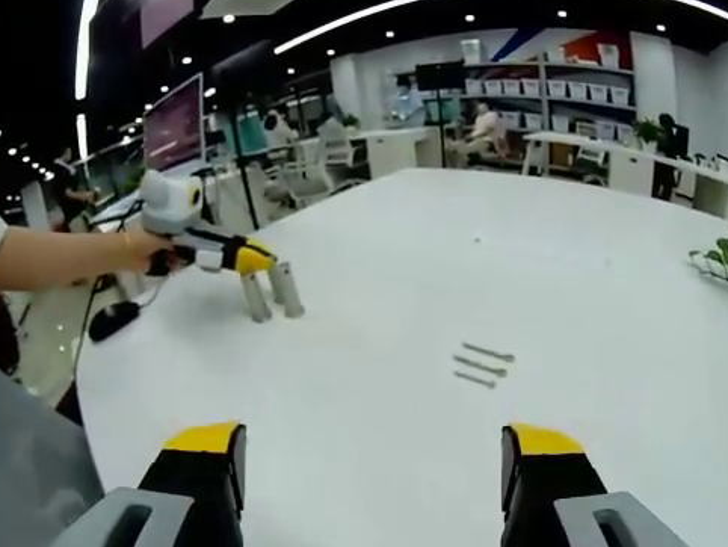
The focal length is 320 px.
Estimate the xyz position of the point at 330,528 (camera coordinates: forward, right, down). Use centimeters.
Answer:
(15.3, -2.1, 15.9)

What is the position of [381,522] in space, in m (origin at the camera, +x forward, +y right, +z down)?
(0.154, 0.011, 0.153)

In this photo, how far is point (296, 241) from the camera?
0.61 metres

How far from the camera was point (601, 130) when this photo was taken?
3.39 m

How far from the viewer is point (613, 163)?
194.9cm

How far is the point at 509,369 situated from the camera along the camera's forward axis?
0.25 meters

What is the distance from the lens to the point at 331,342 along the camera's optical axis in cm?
32.5

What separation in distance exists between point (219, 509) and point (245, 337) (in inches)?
11.11

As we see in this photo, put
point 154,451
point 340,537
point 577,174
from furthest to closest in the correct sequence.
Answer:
point 577,174
point 154,451
point 340,537

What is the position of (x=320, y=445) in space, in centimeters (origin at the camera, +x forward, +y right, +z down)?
(21.5, -3.2, 12.8)

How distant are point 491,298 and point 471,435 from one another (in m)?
0.19

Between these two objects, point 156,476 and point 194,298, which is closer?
point 156,476

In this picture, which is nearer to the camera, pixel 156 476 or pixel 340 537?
pixel 156 476

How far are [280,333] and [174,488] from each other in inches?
10.69

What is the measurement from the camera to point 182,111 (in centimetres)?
65.1

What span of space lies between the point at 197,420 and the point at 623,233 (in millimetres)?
721

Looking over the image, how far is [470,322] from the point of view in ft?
1.05

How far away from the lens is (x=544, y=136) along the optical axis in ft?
8.23

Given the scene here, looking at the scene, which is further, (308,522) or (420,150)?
(420,150)

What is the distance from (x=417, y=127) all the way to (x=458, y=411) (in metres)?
4.63

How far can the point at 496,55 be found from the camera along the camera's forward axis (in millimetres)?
4213

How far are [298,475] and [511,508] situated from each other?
0.504ft

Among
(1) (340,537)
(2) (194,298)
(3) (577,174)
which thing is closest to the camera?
(1) (340,537)
